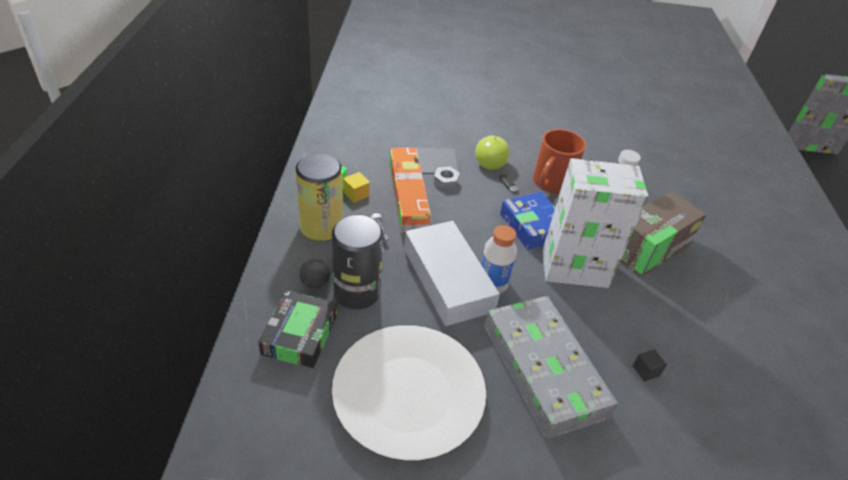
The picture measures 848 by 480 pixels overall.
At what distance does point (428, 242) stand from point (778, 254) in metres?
0.582

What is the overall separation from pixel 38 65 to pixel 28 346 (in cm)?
126.5

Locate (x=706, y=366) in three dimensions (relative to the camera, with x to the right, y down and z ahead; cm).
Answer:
(38.2, 17.1, 83.3)

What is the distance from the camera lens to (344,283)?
0.816m

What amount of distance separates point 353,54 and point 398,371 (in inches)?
32.74

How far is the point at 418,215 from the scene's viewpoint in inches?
37.36

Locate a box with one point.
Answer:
(549, 367)

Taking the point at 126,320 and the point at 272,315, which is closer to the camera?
the point at 272,315

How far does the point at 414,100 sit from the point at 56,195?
0.717 meters

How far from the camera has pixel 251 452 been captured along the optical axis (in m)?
0.695

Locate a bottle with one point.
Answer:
(500,257)

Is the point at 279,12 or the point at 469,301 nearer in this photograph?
the point at 469,301

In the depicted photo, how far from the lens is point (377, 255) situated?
79.5cm

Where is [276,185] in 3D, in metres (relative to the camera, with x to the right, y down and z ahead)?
(-0.407, -0.151, 1.703)

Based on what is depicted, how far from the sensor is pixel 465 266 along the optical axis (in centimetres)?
87.4

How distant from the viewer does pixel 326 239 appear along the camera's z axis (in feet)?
3.076

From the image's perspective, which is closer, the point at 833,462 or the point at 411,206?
the point at 833,462

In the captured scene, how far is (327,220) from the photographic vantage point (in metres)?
0.912

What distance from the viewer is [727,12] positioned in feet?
5.905
